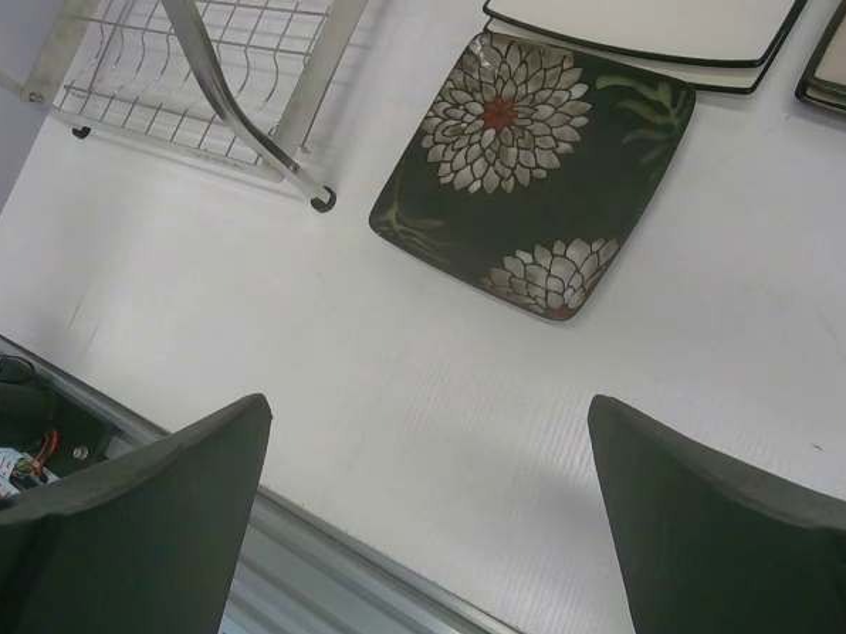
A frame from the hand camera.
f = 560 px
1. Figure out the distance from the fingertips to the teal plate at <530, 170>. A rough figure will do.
0.33 metres
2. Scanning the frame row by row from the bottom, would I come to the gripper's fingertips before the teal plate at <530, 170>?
yes
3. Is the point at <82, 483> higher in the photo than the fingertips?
no
